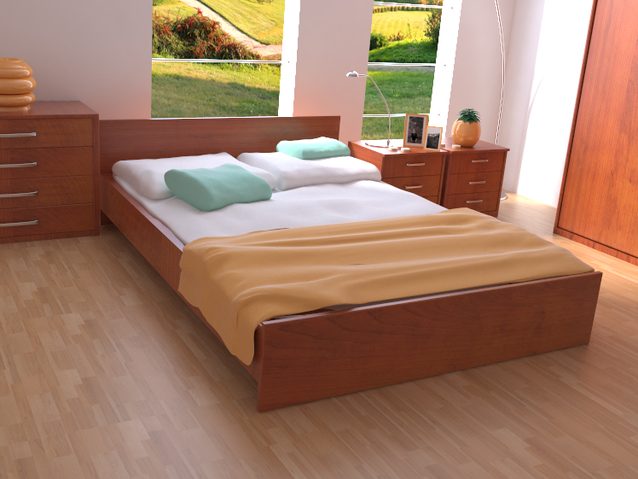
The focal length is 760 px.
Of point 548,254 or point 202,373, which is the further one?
point 548,254

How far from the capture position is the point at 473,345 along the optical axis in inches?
107

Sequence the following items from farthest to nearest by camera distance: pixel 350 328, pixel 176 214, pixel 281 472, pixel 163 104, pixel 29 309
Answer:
pixel 163 104 → pixel 176 214 → pixel 29 309 → pixel 350 328 → pixel 281 472

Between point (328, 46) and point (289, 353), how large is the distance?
8.90 feet

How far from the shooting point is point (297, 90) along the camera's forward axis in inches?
179

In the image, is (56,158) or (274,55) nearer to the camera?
(56,158)

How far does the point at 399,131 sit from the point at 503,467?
5.18m

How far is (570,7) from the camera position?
15.7 ft

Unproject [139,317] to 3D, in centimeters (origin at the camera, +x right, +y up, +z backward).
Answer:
(-70, -30, -291)

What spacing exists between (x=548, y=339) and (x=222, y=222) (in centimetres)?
135

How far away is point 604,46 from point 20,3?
3008 millimetres

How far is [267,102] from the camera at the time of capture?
6686mm

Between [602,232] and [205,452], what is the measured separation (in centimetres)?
283

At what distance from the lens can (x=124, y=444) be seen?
2.11 meters

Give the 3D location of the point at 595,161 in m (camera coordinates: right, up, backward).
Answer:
(1.49, 0.42, -4.16)

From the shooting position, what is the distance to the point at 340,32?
4.57 meters

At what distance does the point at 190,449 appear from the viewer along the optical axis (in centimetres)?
212

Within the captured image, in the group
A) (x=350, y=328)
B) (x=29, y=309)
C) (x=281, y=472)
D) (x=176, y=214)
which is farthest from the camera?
(x=176, y=214)

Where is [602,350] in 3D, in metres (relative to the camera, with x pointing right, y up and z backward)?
(1.09, -0.42, -2.98)

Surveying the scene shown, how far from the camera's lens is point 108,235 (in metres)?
3.80

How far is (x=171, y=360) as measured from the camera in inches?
102

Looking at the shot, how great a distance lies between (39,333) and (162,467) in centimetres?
94
